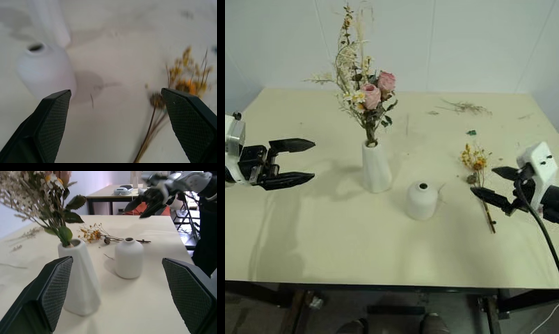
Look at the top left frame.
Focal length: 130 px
How far is the sprig seen at 184,84 from me, looking through this camera?
[1] 17 cm
[2] 25 cm
2
So how far away from us is point 20,126 in this picture?
[1] 6 cm
[2] 9 cm
[3] 4 cm
[4] 3 cm
1
Tell me the distance from the camera to point 175,122.
[1] 6 cm
[2] 8 cm
2
Does point 183,143 appear deeper in the image than point 215,52?
[1] Yes
[2] No
2
Say which is more distant from the camera: point 185,61 or point 155,95.
[1] point 185,61
[2] point 155,95
1
Checking: how far is point 46,134 from my camera right now?
[1] 6 cm
[2] 3 cm
1
